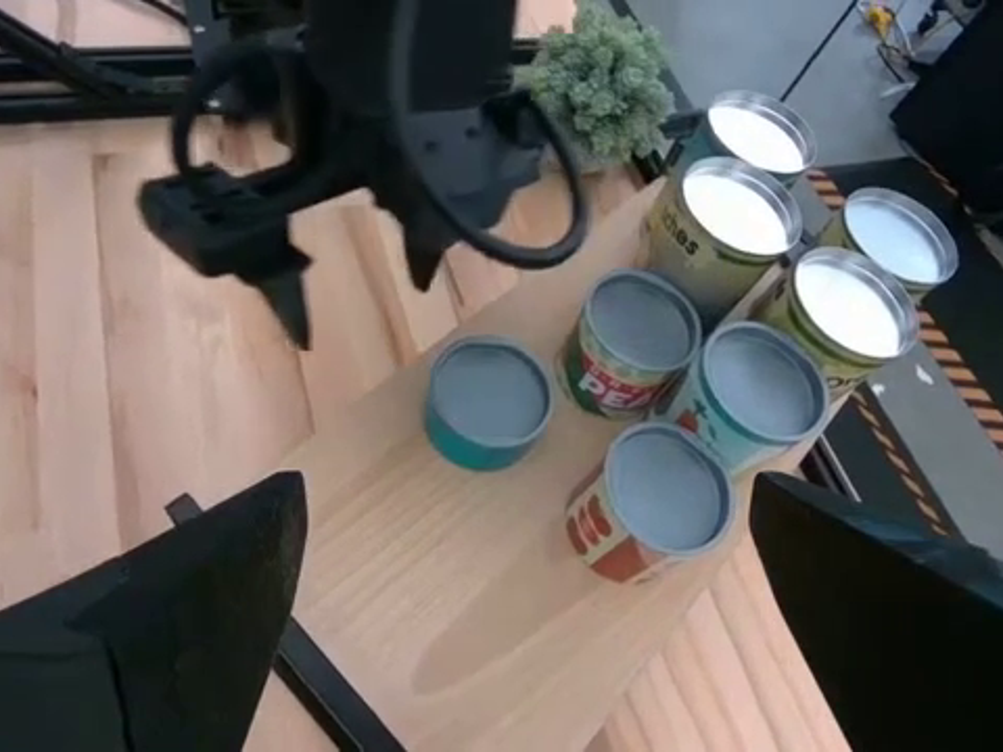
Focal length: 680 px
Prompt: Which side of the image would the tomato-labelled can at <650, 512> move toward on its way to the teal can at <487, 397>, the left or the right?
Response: left

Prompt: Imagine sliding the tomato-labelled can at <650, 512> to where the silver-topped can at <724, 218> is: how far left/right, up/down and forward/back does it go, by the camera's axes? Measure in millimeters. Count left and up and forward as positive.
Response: [-50, 144, 44]

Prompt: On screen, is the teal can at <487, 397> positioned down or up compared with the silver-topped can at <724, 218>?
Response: down

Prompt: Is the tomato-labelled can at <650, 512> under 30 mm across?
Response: no

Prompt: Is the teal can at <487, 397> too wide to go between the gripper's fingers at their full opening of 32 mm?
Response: yes

